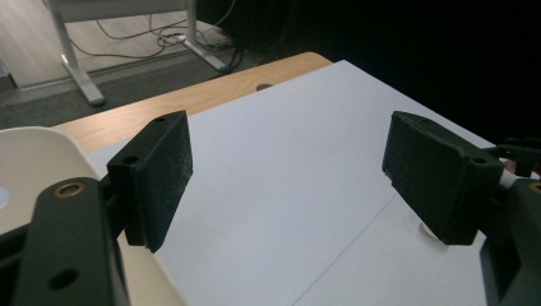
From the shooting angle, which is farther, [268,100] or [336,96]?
[336,96]

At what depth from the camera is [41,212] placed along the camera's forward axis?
61 mm

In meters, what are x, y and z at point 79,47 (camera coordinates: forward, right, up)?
(1.808, -1.256, 0.694)

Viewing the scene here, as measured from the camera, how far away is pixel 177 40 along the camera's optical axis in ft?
6.912

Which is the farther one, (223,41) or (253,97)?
(223,41)

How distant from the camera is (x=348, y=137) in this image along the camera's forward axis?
0.480 metres

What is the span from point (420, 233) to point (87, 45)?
7.317ft

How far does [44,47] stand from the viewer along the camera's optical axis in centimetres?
174.0

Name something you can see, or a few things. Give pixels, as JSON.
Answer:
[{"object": "ball", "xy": [426, 228]}]

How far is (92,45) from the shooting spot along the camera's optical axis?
186.6 cm

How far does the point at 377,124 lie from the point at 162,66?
5.502ft

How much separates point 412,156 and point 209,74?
74.62 inches

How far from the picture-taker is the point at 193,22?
1.945 meters

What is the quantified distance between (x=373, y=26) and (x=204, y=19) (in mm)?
1263

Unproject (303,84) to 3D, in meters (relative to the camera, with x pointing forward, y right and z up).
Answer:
(0.584, 0.069, 0.144)

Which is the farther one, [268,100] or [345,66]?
[345,66]

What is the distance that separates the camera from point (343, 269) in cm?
30.4

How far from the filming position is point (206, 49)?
2.102 meters
